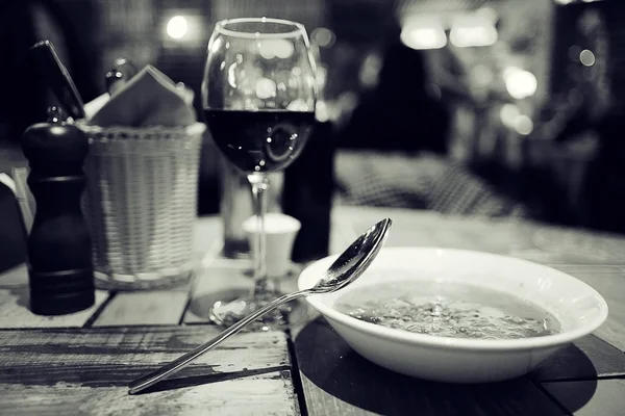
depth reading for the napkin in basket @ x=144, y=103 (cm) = 62
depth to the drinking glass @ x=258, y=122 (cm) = 58
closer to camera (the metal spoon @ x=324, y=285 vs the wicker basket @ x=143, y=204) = metal spoon
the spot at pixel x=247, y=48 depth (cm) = 58
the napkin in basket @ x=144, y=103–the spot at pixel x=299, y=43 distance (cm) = 13
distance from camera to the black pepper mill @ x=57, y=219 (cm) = 57
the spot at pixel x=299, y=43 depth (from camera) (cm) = 59
